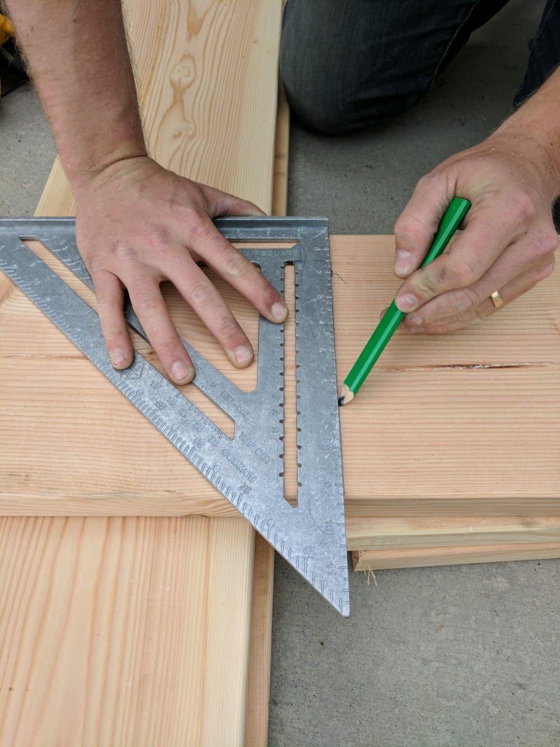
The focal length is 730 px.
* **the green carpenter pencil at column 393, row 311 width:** 0.5 inches
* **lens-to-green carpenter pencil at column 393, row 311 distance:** 20.5 inches
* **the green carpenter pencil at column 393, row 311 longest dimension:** 6.6 inches
